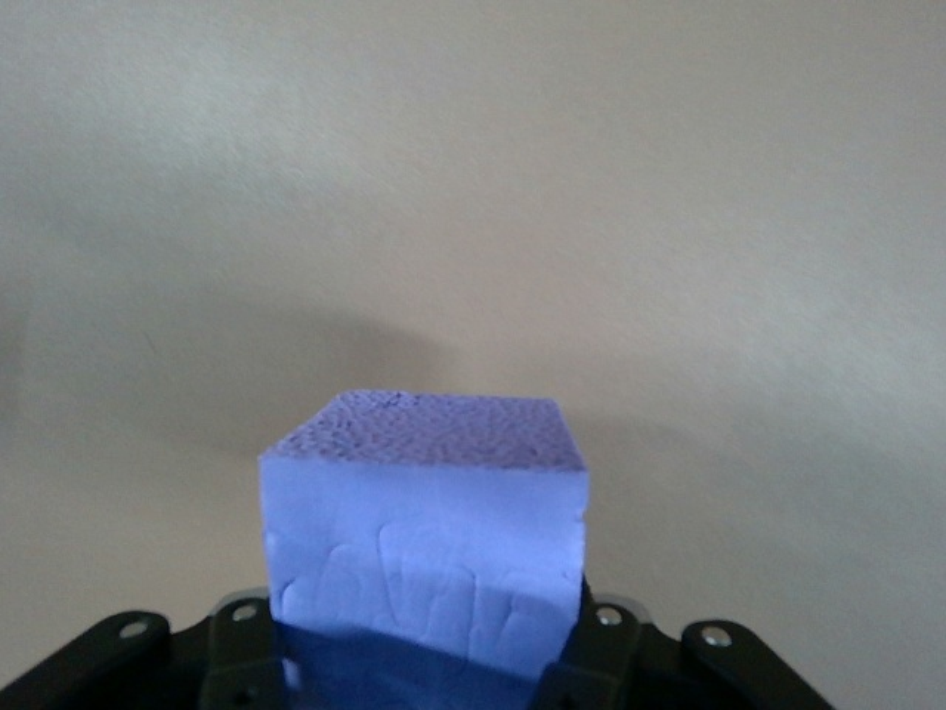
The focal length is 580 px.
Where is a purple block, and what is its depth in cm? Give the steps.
Position in the image: (424, 531)
Opposite edges: (267, 551), (583, 548)
Apparent size = √((583 − 267)² + (551 − 548)²) = 316 px
Actual size ≈ 5.9 cm
Distance from the camera = focal length × actual size ÷ apparent size = 580 × 5.9 ÷ 316 = 10.8 cm
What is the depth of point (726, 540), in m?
0.24
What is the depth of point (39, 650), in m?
0.27
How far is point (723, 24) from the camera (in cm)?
21.3
